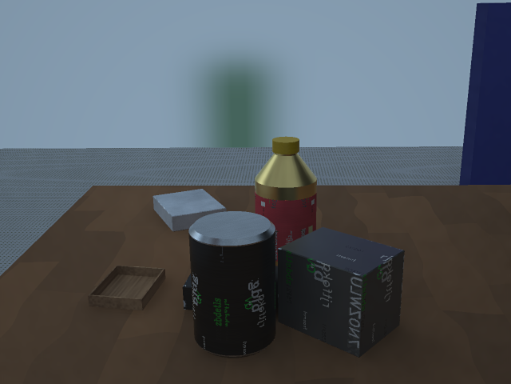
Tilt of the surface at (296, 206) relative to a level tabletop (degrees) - 90°
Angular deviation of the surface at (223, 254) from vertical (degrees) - 0°
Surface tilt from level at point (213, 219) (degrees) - 0°
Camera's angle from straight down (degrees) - 72°
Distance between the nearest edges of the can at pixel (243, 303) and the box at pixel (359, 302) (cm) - 1 centimetre
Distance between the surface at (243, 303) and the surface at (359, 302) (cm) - 10 centimetres
